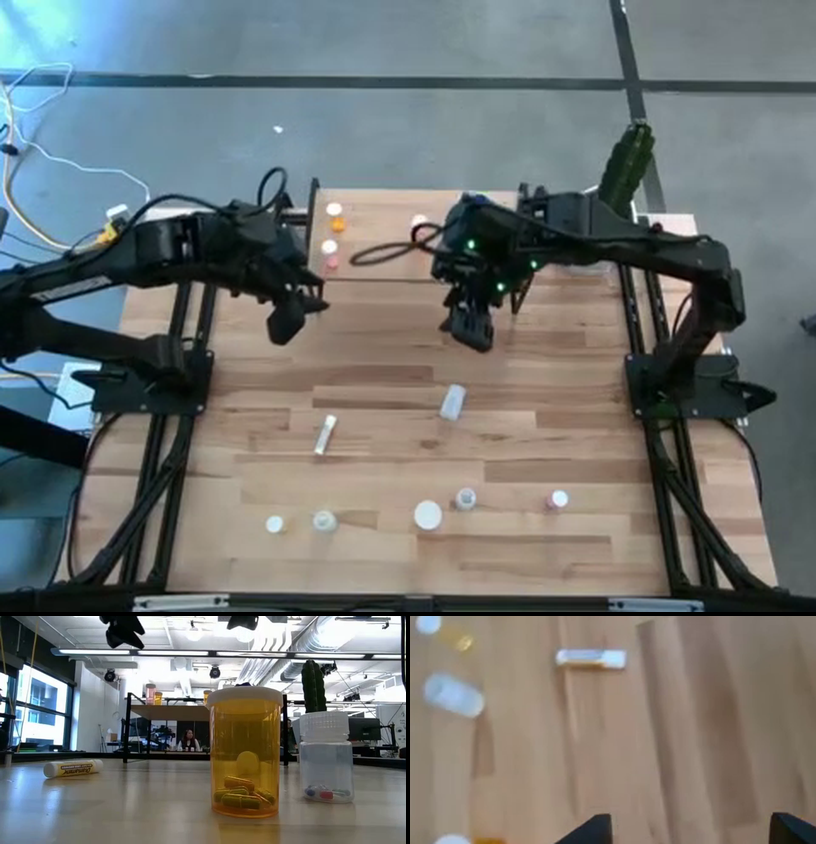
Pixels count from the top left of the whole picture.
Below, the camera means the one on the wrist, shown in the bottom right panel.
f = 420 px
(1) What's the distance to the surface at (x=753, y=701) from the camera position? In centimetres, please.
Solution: Roughly 39.3 cm from the viewpoint.
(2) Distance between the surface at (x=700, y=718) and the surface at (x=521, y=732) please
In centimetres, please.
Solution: Roughly 19.8 cm.
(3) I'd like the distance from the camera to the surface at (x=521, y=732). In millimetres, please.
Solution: Roughly 469 mm from the viewpoint.
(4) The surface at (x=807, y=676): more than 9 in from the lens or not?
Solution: yep
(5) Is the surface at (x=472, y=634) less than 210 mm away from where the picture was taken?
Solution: nope
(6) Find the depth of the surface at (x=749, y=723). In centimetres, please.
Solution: Roughly 39.0 cm from the viewpoint.
